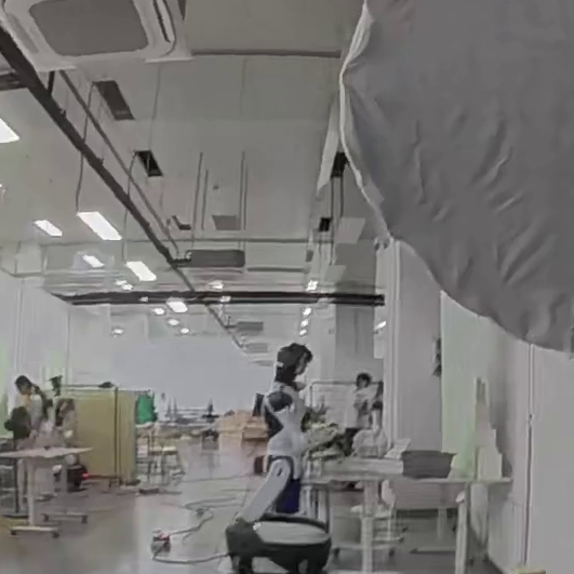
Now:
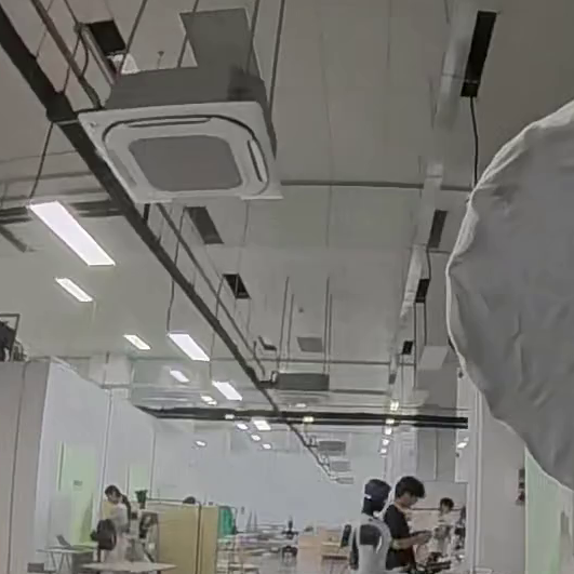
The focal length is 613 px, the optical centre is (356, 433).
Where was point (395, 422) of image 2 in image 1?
[313, 300]
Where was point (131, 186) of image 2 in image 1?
[33, 54]
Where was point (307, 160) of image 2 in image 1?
[221, 29]
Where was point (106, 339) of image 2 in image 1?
[17, 228]
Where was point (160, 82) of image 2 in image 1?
out of view
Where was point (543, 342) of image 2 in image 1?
[442, 150]
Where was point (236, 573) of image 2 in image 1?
[156, 457]
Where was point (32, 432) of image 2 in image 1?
out of view
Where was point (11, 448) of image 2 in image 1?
out of view
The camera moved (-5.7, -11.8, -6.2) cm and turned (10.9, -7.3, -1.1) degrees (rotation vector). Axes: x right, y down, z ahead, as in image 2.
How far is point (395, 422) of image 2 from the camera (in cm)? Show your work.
Match in image 1: (313, 300)
Lens distortion: small
Corrected for the turn = (313, 300) rotated by (-10.9, 7.3, 1.1) degrees = (393, 419)
Parallax in y = 419 - 422 = -3 px, too small to triangulate
Depth by eye ≈ 784.2 cm
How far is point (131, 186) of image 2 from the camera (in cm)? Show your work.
Match in image 1: (33, 54)
Lens distortion: too large to triangulate
Depth by eye ≈ 349.9 cm
